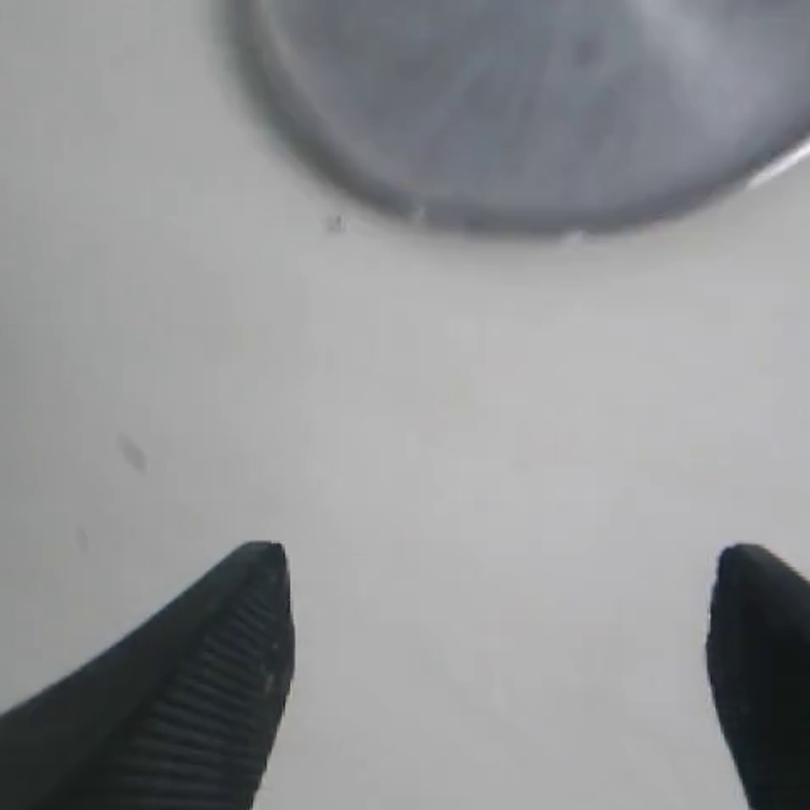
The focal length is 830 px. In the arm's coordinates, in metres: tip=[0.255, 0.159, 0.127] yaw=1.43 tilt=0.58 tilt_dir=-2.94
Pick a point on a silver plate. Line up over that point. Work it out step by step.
Silver plate: pixel (532, 117)
Going straight down, the gripper lands at: (596, 567)
Error right in the image ≈ -0.022 m
Error up in the image ≈ 0.160 m
Image right, in the arm's axes = (cos(yaw), sin(yaw)) = (cos(1.43), sin(1.43)) = (0.140, 0.990)
Image up, in the arm's axes = (-sin(yaw), cos(yaw)) = (-0.990, 0.140)
Move = error right * image right + error up * image up = -0.022 * (0.140, 0.990) + 0.160 * (-0.990, 0.140) = (-0.161, 0.001) m
Goal = tip + move = (0.255, 0.159) + (-0.161, 0.001) = (0.094, 0.160) m
Distance to move = sqrt((-0.161)^2 + 0.001^2) = 0.161 m
Already lined up (within 0.02 m)? 0.161 >= 0.02, so no
